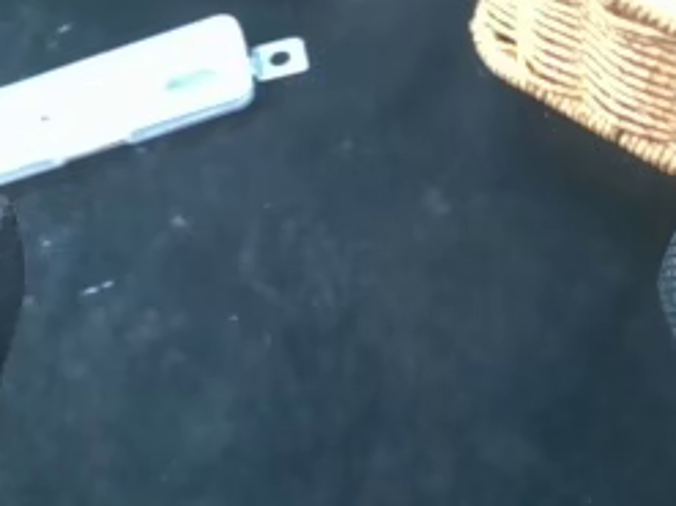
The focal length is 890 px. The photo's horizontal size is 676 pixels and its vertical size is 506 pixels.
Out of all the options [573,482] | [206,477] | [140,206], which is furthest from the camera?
[140,206]

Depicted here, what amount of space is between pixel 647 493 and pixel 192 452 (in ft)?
0.41

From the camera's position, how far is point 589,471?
236mm

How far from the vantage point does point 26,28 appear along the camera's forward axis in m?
0.36

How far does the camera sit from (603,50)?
251mm

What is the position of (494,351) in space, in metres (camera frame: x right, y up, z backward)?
(0.044, -0.028, -0.258)

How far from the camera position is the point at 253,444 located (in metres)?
0.26

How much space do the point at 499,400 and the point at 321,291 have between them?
6.5 centimetres

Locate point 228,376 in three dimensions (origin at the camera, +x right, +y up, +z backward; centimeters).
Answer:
(-3.4, -3.8, -27.2)

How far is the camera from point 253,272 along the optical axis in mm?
287

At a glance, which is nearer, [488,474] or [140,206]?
[488,474]

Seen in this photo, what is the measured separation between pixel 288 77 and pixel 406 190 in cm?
6.6

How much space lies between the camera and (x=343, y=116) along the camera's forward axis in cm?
30.8

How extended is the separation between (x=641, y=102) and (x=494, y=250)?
0.192 ft

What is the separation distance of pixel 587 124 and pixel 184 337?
143 mm

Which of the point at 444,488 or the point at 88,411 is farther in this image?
the point at 88,411

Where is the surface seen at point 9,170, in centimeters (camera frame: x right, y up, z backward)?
(-12.2, 3.0, -32.1)

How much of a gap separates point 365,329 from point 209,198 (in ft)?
0.25

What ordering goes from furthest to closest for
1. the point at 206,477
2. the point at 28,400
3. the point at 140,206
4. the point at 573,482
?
the point at 140,206
the point at 28,400
the point at 206,477
the point at 573,482

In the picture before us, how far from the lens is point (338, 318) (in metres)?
0.27

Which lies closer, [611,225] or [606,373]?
[606,373]

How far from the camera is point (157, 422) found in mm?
270

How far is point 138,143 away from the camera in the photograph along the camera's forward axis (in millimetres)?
322
